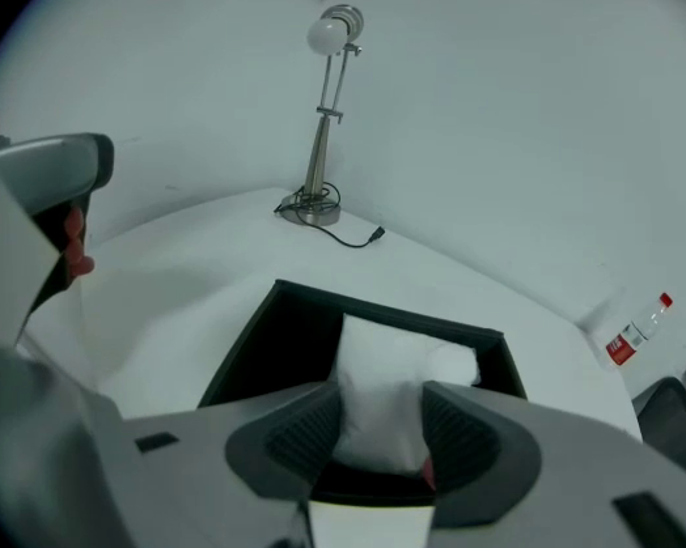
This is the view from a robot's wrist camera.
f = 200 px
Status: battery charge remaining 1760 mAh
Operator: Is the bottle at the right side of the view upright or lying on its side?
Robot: The bottle is standing upright.
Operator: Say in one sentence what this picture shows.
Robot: A gripper is at a soft white item over a black box on a white table, with a metal desk lamp and a bottle further back.
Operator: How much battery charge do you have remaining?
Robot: I have 1760 mAh of battery charge remaining.
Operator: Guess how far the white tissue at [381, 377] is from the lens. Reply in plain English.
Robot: Around 11cm.
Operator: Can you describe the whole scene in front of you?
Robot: I see a white table against a pale wall, with a black open-topped box in the middle and a soft white item between my gripper's dark fingers. A silver desk lamp with its black cord stands at the back, and a clear bottle with a red cap and label is to the right. On the left, part of another grey device is visible with someone's fingers on it.
